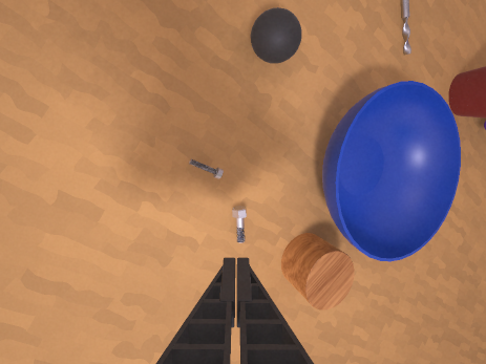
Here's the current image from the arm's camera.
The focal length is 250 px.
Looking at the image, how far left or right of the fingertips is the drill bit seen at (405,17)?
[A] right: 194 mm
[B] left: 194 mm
[A]
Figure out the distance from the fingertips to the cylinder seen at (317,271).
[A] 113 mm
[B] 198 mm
[A]
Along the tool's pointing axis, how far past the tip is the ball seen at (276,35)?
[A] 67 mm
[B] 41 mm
[A]
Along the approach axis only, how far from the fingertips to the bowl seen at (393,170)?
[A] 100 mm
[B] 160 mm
[B]
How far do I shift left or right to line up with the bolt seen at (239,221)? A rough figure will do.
right: 3 mm
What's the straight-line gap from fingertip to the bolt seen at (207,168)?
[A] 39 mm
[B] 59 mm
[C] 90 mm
[C]
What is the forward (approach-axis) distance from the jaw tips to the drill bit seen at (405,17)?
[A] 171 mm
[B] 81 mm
[A]
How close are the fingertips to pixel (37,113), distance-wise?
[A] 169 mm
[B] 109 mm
[A]
